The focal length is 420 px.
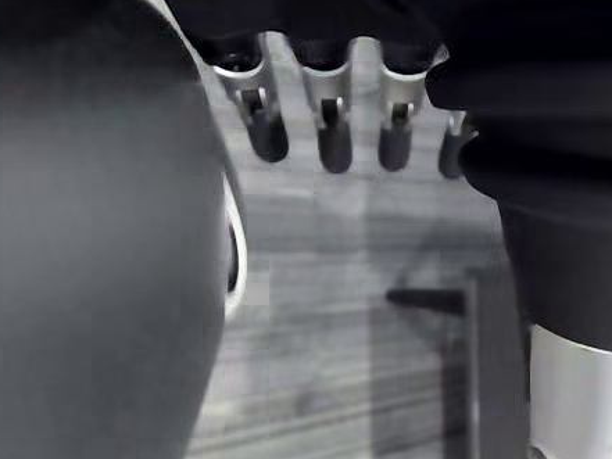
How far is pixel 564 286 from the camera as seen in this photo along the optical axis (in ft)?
0.23

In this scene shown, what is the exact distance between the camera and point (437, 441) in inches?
29.34

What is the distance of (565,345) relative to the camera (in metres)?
0.08

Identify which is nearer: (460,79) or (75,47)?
(460,79)

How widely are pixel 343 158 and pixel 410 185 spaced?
2.058 feet

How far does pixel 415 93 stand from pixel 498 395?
1.369 feet

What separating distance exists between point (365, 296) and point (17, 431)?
0.65 m

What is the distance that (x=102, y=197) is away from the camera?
124 mm

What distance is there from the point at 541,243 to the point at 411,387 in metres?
0.74

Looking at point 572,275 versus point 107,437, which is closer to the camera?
point 572,275

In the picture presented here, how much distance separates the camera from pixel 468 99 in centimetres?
6.9

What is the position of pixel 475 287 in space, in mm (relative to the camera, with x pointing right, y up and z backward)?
(202, -69, -474)

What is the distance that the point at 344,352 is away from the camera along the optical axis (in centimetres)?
70.8

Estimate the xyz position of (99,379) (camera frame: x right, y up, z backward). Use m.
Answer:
(-0.056, -0.042, -0.125)

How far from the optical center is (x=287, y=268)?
2.261 feet

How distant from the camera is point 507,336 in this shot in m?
0.43

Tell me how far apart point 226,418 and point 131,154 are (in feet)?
1.94

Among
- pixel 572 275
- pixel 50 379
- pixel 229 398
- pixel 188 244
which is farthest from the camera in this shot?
pixel 229 398

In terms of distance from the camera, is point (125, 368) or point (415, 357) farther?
point (415, 357)

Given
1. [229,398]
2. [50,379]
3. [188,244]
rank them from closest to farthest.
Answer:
[50,379], [188,244], [229,398]

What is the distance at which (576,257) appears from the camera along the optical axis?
0.07m

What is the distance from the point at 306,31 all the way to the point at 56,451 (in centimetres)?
12.2

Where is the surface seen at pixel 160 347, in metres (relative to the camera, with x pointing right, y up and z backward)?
(-0.047, -0.039, -0.146)
